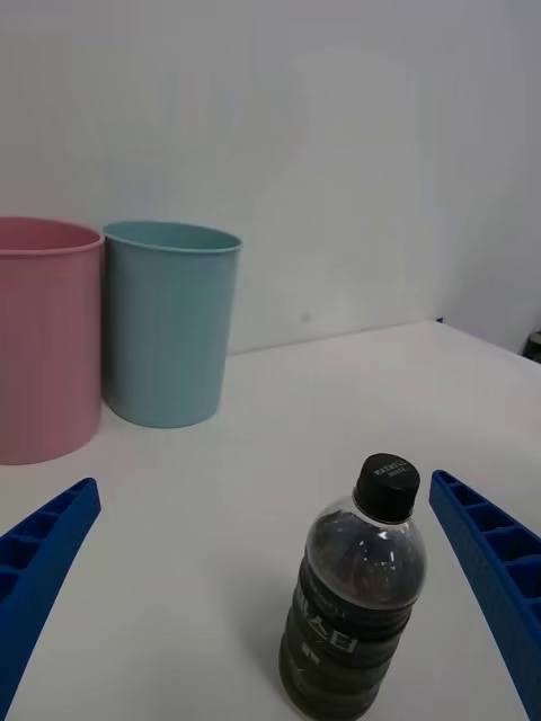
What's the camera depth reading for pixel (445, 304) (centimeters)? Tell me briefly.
Maybe 106.5 centimetres.

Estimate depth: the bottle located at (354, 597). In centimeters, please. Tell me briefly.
Approximately 22.7 centimetres.

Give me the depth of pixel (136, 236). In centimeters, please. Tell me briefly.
Somewhere near 55.7 centimetres.

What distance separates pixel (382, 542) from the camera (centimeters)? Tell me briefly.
Close to 22.8 centimetres.

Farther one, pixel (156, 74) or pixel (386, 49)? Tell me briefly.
Pixel (386, 49), by depth.

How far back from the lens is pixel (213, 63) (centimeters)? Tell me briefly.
53.6 centimetres or so.

